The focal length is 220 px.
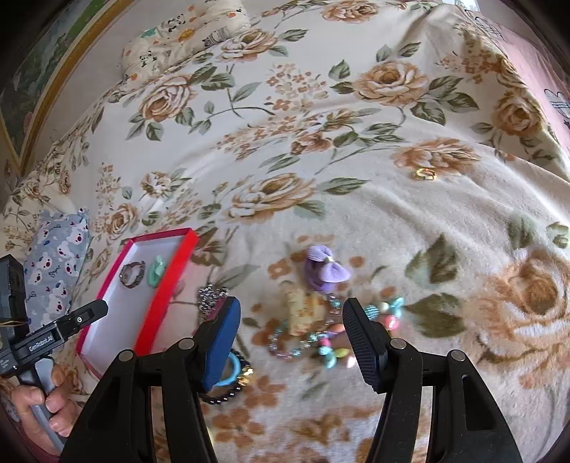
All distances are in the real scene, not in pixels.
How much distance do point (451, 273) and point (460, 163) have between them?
190mm

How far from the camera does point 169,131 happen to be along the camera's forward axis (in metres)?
0.453

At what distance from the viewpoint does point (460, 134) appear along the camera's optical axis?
278mm

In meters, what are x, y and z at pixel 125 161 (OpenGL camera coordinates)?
(-0.471, 0.239, -0.469)

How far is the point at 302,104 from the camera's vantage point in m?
0.423

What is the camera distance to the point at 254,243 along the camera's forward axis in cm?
27.6

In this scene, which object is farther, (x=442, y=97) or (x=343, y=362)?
(x=442, y=97)

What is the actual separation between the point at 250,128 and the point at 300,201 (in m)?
0.294

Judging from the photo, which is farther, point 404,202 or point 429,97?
point 429,97

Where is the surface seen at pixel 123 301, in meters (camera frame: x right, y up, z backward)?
(-0.296, -0.101, -0.302)

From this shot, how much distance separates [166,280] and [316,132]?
382 millimetres

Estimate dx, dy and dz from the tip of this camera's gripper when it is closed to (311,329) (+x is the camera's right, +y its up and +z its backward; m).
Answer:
(0.017, -0.031, -0.037)

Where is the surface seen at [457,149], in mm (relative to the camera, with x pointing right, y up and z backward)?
(267, 151, -248)

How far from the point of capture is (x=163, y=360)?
0.206 feet

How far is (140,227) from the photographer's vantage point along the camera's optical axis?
0.482 metres

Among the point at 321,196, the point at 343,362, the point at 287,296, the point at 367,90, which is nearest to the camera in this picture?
the point at 343,362

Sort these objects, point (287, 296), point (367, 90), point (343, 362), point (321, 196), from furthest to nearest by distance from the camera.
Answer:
point (367, 90), point (321, 196), point (287, 296), point (343, 362)

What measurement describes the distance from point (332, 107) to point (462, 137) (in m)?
0.286

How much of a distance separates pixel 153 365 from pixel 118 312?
0.346 meters

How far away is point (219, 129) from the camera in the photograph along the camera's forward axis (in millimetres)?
460

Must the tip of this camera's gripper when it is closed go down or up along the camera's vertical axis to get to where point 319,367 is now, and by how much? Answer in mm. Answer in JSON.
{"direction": "down", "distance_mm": 56}

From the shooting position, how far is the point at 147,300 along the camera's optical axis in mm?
283

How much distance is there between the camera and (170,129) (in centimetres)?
45.0

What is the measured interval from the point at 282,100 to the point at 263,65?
11.0cm

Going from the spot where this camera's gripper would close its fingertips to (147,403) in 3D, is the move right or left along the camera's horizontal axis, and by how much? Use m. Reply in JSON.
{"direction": "left", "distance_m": 0.052}

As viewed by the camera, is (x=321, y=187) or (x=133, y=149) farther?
(x=133, y=149)

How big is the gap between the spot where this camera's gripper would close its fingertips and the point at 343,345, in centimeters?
6.1
